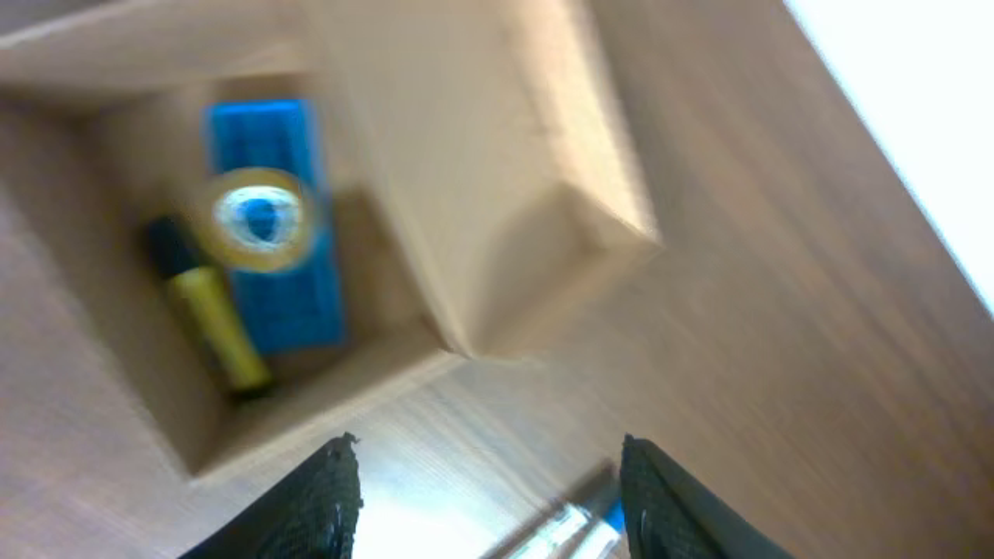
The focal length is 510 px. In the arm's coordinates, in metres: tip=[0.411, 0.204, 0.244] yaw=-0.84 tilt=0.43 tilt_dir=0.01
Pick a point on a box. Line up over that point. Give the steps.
Box: at (494, 222)
Where the gripper would land: (384, 288)
Error right in the picture ≈ 0.054 m
Error up in the picture ≈ 0.045 m
Picture right, in the arm's axes = (cos(yaw), sin(yaw)) = (cos(-0.84), sin(-0.84)) = (0.667, -0.745)
Picture up, in the arm's axes = (-sin(yaw), cos(yaw)) = (0.745, 0.667)
Move = error right · picture right + error up · picture up = 0.054 · (0.667, -0.745) + 0.045 · (0.745, 0.667) = (0.070, -0.010) m
Target = tip + move = (0.411, 0.204) + (0.070, -0.010) = (0.481, 0.194) m
Distance to move = √(0.070² + (-0.010)²) = 0.071 m
Already lined up (within 0.02 m)? 0.071 ≥ 0.02, so no
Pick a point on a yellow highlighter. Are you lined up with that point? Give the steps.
Yellow highlighter: at (194, 284)
Where the gripper would land: (384, 288)
Error right in the picture ≈ -0.109 m
Error up in the picture ≈ 0.008 m
Picture right, in the arm's axes = (cos(yaw), sin(yaw)) = (cos(-0.84), sin(-0.84)) = (0.667, -0.745)
Picture up, in the arm's axes = (-sin(yaw), cos(yaw)) = (0.745, 0.667)
Move = error right · picture right + error up · picture up = -0.109 · (0.667, -0.745) + 0.008 · (0.745, 0.667) = (-0.067, 0.087) m
Target = tip + move = (0.411, 0.204) + (-0.067, 0.087) = (0.344, 0.291) m
Distance to move = √((-0.067)² + 0.087²) = 0.110 m
Lined up (within 0.02 m)? 0.110 ≥ 0.02, so no
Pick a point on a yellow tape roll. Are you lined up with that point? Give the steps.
Yellow tape roll: at (253, 219)
Where the gripper would land: (384, 288)
Error right in the picture ≈ -0.073 m
Error up in the picture ≈ 0.045 m
Picture right, in the arm's axes = (cos(yaw), sin(yaw)) = (cos(-0.84), sin(-0.84)) = (0.667, -0.745)
Picture up, in the arm's axes = (-sin(yaw), cos(yaw)) = (0.745, 0.667)
Move = error right · picture right + error up · picture up = -0.073 · (0.667, -0.745) + 0.045 · (0.745, 0.667) = (-0.015, 0.084) m
Target = tip + move = (0.411, 0.204) + (-0.015, 0.084) = (0.396, 0.288) m
Distance to move = √((-0.015)² + 0.084²) = 0.085 m
Lined up (within 0.02 m)? 0.085 ≥ 0.02, so no
